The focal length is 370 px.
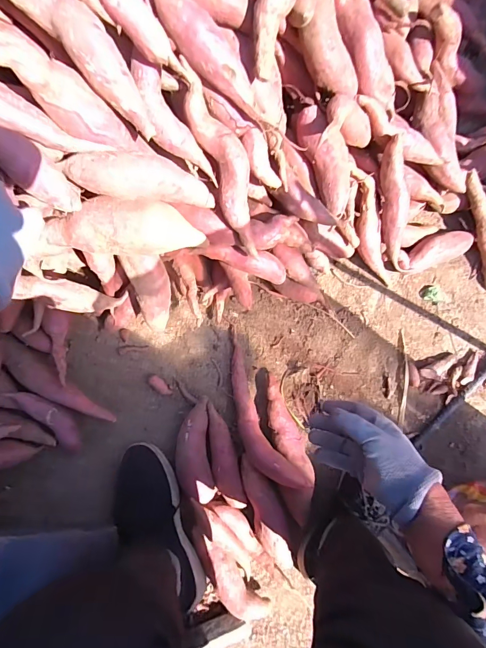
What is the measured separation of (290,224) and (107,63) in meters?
0.270

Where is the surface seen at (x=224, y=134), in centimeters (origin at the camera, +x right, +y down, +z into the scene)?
(-2.1, -20.9, 41.2)

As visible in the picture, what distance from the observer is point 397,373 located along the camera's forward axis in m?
0.622

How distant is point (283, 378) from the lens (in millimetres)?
614

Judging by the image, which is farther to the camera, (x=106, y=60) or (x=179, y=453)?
(x=179, y=453)

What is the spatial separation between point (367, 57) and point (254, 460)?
0.562 metres

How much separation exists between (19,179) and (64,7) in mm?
150

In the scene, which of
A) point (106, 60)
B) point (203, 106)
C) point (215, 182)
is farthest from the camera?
point (215, 182)

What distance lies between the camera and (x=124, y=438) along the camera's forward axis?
1.954 feet

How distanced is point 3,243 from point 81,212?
0.130 metres

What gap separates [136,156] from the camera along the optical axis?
0.377 meters

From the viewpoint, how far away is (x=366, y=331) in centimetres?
62.3

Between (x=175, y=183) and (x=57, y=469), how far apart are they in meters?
0.484

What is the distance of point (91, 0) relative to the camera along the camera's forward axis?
33.3cm

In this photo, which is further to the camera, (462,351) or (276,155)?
(462,351)

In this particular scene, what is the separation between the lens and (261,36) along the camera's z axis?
0.365m

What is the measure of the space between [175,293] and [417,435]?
459mm

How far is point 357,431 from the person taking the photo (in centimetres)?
38.6

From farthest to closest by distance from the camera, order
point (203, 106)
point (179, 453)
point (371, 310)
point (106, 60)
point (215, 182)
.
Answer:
point (371, 310) → point (179, 453) → point (215, 182) → point (203, 106) → point (106, 60)

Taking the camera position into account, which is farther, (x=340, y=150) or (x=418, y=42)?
(x=418, y=42)

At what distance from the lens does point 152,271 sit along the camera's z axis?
0.480m

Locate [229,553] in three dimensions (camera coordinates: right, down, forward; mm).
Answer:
(-20, 339, 551)

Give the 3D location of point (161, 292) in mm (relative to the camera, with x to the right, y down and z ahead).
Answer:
(-108, -42, 497)
